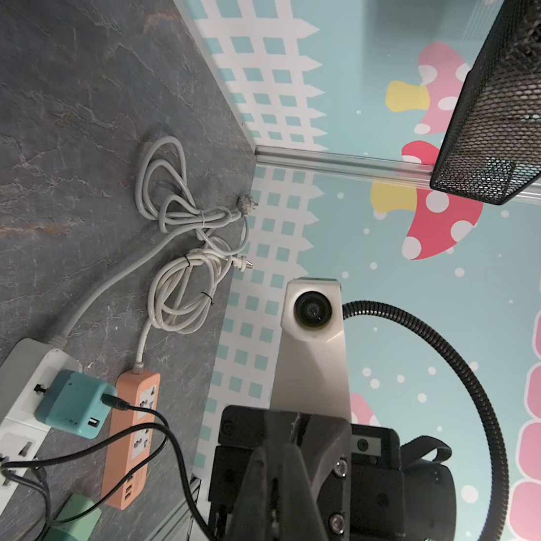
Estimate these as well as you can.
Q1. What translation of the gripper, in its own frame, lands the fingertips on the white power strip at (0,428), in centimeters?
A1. left 19.7 cm; down 10.6 cm; forward 10.5 cm

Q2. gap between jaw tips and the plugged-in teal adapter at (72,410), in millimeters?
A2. around 230 mm

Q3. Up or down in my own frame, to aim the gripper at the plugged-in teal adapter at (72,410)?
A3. down

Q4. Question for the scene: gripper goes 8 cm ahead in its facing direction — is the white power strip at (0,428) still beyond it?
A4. yes

